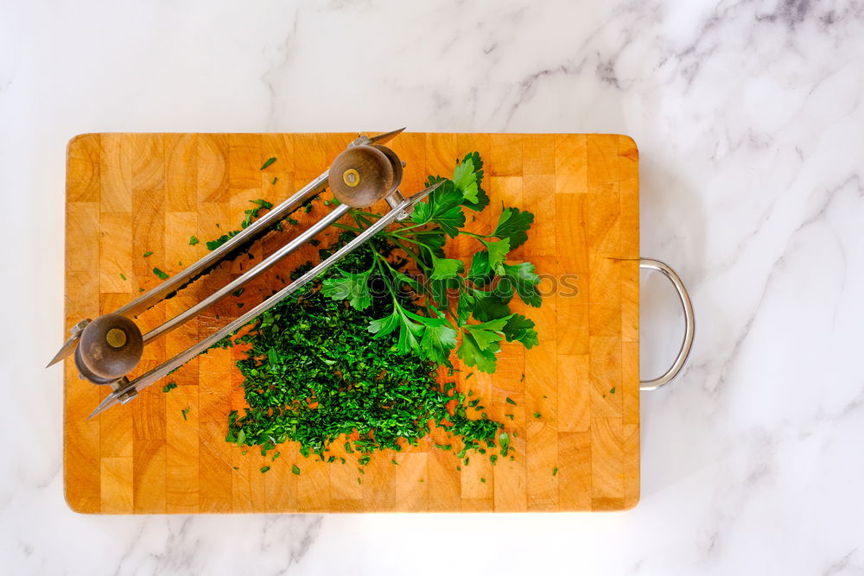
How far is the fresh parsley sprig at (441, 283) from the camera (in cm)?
83.8
